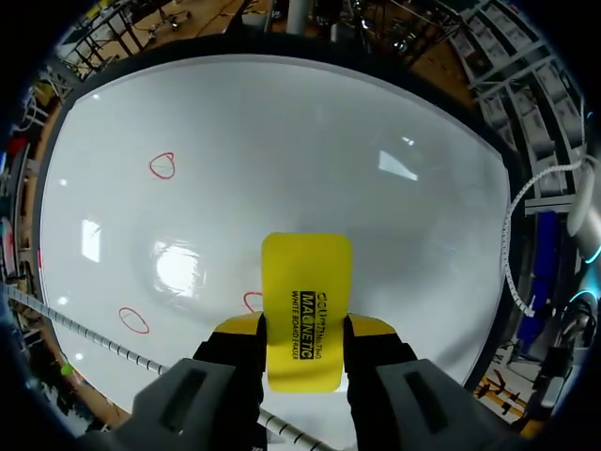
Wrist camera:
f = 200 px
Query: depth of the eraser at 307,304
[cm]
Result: The eraser at 307,304 sits about 9.3 centimetres away.
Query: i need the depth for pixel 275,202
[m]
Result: About 0.159 metres.
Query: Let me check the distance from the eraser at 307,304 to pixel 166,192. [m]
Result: Straight line: 0.156 metres.
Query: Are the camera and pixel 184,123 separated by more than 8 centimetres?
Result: yes
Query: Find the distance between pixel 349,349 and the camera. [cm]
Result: That's 7.4 centimetres.
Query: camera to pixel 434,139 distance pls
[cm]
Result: Its depth is about 18.0 centimetres.
